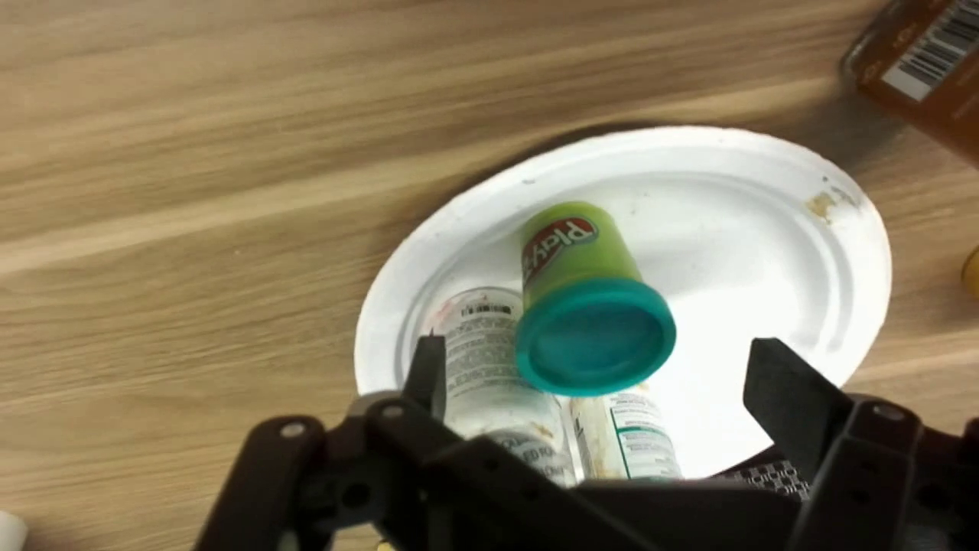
[INFO] the teal lid near (596, 336) grasp width (centimeters): 5
[INFO] the teal lid near (596, 336) depth (centimeters): 18
